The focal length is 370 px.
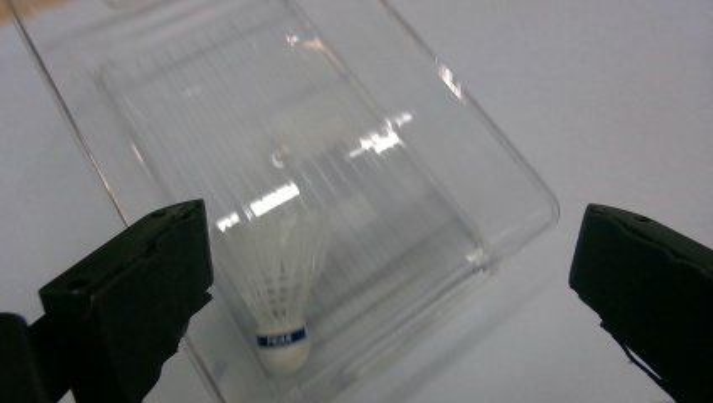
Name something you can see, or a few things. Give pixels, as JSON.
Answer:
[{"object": "clear tray", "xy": [495, 180]}]

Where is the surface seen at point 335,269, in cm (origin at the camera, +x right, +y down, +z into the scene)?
(-1.3, 4.0, 21.8)

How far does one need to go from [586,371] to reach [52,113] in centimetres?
36.4

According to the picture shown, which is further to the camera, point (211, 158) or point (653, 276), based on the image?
point (211, 158)

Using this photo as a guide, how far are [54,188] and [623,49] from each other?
417mm

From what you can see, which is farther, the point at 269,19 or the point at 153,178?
the point at 269,19

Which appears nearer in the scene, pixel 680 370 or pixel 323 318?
pixel 680 370

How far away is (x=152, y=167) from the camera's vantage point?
0.23 meters

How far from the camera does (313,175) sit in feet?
0.77

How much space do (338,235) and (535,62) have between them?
203 mm

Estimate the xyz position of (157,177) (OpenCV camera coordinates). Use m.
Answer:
(-0.124, -0.016, 0.227)

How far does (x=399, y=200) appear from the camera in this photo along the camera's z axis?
0.23 meters

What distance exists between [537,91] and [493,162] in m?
0.07

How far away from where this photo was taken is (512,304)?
219 millimetres

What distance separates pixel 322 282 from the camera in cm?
21.4

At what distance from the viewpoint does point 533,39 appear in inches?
11.25

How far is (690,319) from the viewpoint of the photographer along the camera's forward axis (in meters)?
0.06

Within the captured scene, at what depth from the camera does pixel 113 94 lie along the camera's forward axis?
0.24 meters
